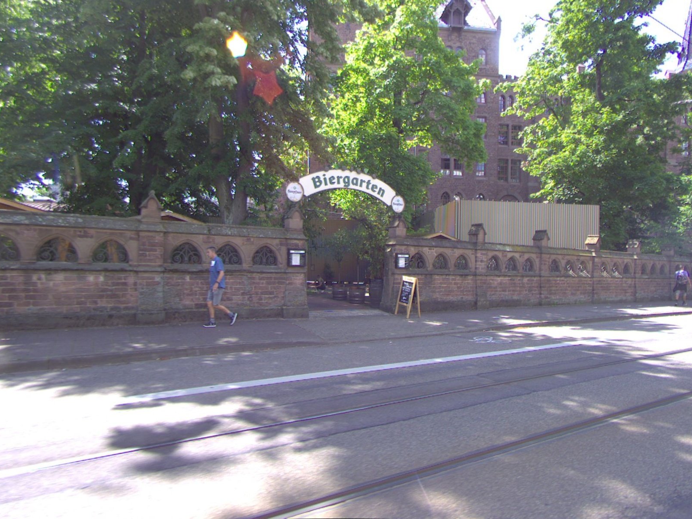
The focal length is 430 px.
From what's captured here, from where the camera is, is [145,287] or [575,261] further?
[575,261]

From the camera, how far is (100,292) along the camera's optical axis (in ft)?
29.5

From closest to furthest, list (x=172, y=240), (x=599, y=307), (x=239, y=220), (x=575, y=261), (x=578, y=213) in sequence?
(x=172, y=240), (x=239, y=220), (x=599, y=307), (x=575, y=261), (x=578, y=213)

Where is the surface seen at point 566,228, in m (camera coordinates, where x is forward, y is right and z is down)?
(21.37, 10.98, -1.50)

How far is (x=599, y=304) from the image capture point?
17.0 metres

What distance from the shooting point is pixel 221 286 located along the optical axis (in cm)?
947

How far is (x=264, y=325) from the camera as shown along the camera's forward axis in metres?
9.57

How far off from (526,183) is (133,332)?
1687 inches

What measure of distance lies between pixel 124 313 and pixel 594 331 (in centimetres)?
1101

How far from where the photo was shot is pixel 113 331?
8328 millimetres

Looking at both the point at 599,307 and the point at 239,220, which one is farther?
the point at 599,307

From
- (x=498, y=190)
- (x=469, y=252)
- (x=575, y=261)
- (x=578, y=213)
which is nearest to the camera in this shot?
(x=469, y=252)

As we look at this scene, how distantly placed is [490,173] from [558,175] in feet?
51.2

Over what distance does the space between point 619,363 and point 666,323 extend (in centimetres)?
733

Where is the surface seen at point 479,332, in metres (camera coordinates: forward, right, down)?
(10.17, 3.18, 1.67)

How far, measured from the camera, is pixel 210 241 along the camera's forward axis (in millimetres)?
10272

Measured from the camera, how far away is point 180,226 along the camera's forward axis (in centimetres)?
984

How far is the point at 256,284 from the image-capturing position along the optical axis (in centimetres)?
1078

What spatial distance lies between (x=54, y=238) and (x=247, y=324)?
4.29 metres

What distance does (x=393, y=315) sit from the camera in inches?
471

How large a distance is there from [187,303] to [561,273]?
14.6 meters

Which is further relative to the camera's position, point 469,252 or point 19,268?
point 469,252

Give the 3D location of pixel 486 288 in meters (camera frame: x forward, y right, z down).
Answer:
(15.26, 5.02, 0.99)
